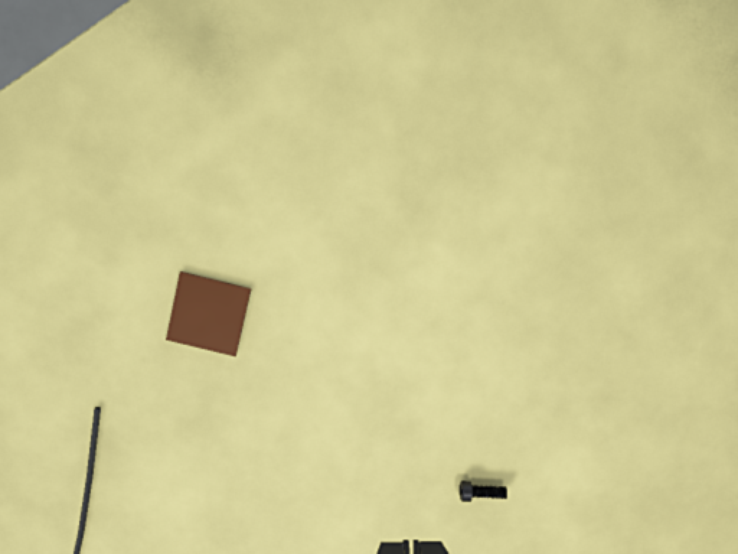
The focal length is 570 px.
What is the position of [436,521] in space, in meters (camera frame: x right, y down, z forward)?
(0.054, 0.197, 0.457)

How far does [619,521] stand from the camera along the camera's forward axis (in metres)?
0.459

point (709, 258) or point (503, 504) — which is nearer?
point (709, 258)

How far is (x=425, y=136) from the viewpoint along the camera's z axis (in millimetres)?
408

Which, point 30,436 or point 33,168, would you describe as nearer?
point 33,168

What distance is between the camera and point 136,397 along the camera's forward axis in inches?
17.19

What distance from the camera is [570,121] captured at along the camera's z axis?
40.7cm

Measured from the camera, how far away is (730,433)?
0.448 meters

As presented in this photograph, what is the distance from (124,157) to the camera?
407 mm

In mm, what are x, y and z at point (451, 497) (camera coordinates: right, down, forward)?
(66, 176, 454)

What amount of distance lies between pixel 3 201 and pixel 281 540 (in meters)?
0.334

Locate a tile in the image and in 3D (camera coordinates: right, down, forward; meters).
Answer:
(208, 313), at (-0.120, 0.027, 0.422)

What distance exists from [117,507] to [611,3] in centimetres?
52.8

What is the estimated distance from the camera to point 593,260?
0.424 meters

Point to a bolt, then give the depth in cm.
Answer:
(480, 491), 44.1 cm

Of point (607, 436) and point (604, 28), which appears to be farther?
point (607, 436)

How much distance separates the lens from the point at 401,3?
15.46 inches

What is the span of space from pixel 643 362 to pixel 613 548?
15.8 centimetres

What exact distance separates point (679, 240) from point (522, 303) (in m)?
0.125
